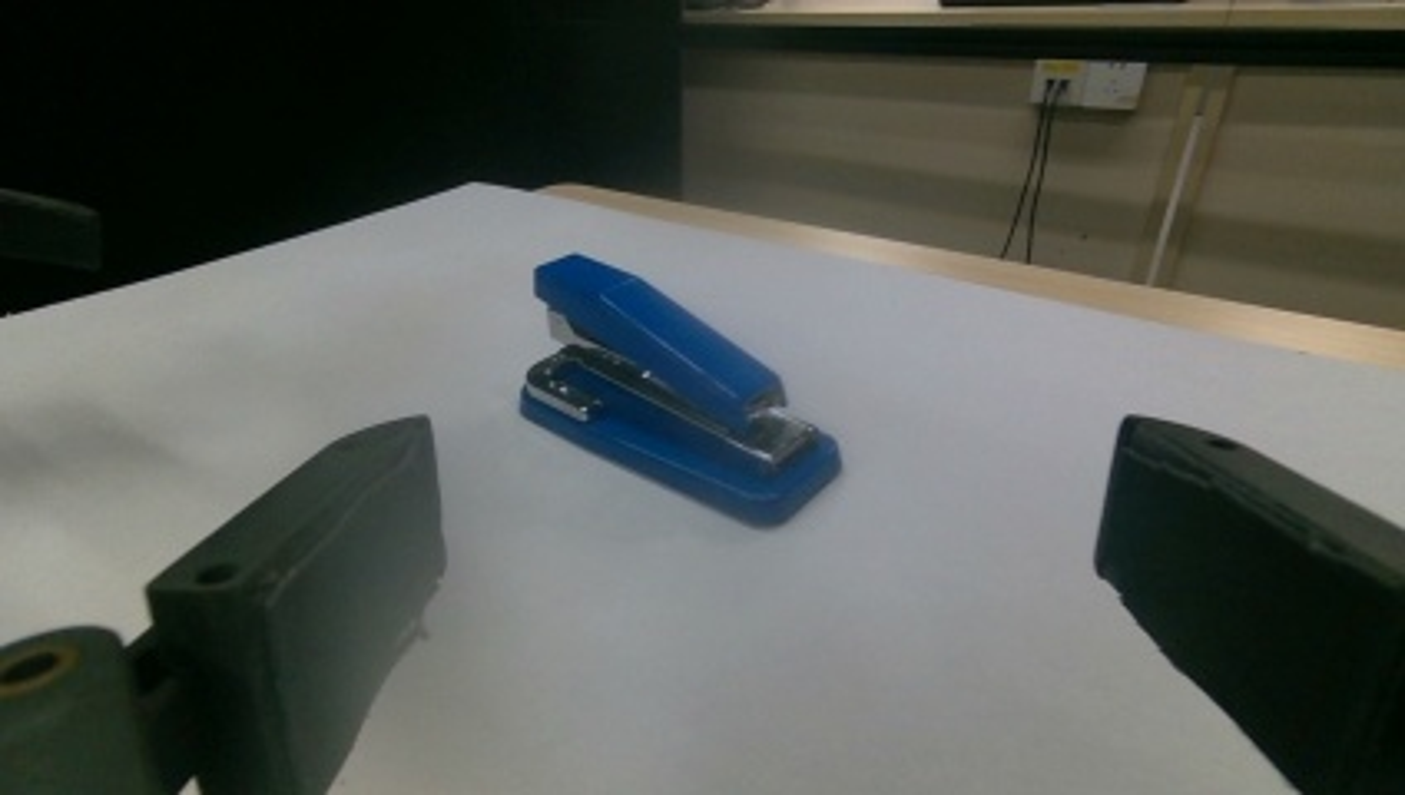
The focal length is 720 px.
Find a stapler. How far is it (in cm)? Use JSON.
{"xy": [651, 389], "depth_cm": 26.8}
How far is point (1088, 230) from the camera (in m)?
1.344
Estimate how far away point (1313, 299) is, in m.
1.210
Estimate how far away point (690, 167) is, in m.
1.727
